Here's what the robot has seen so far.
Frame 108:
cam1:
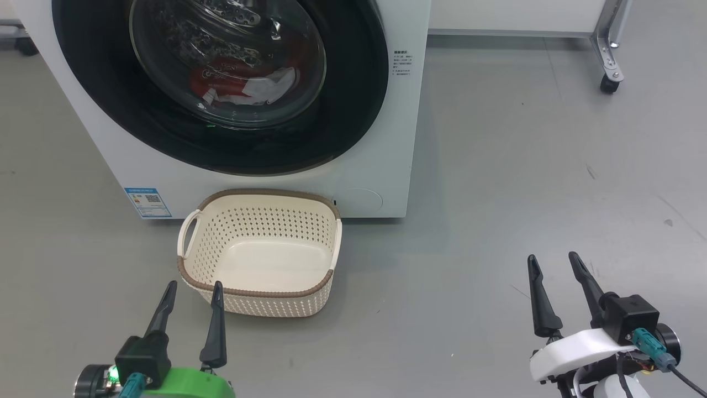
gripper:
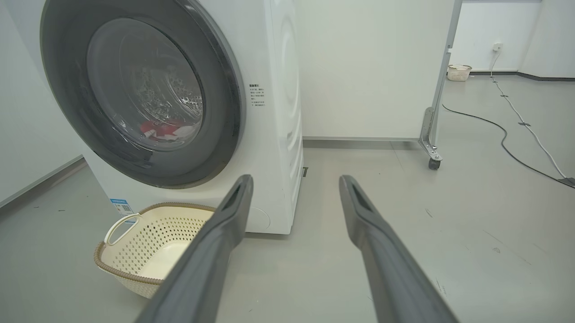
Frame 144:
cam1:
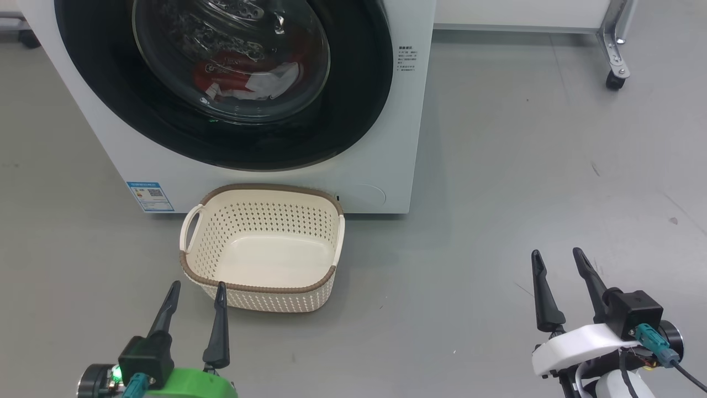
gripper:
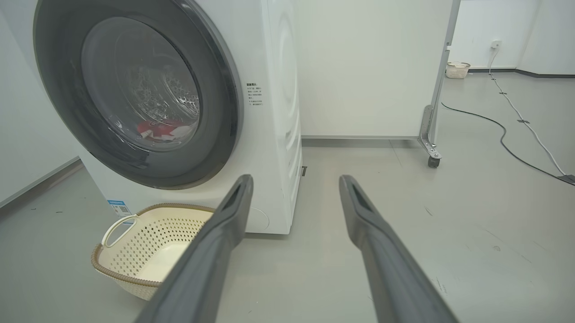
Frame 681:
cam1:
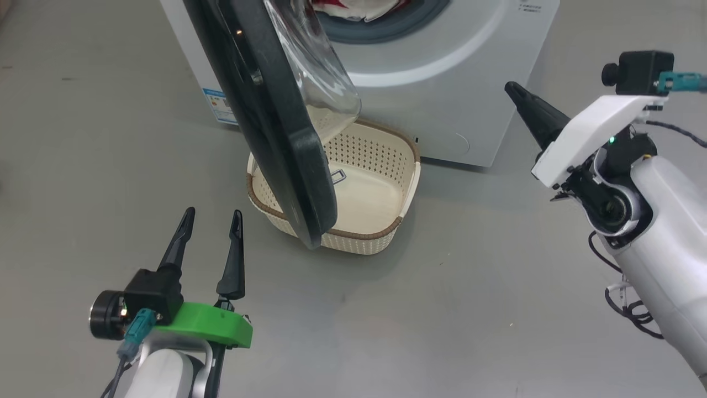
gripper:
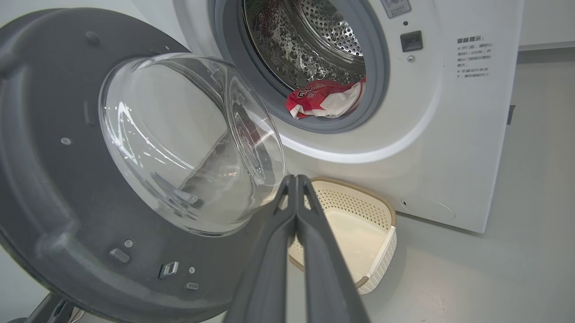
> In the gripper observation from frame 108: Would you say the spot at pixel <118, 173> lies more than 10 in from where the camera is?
yes
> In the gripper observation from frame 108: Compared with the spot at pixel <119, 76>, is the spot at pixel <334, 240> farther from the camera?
yes
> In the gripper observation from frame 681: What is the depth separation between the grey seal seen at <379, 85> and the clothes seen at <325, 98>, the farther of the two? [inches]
It's 6.0 in deeper.
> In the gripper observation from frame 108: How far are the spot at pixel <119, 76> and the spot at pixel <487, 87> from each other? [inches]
Just about 111.9 in.
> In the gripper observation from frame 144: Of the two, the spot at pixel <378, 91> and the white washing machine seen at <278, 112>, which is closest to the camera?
The white washing machine seen at <278, 112> is nearer.
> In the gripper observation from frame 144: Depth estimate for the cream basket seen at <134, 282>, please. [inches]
17.2 in.
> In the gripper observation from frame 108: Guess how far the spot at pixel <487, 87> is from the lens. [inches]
80.0 in, roughly.
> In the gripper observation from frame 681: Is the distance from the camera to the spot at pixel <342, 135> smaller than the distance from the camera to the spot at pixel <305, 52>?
yes
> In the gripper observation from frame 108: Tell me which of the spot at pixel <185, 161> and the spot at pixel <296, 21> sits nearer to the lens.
The spot at pixel <185, 161>, I think.
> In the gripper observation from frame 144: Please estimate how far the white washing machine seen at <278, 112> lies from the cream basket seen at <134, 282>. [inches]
18.3 in or so.
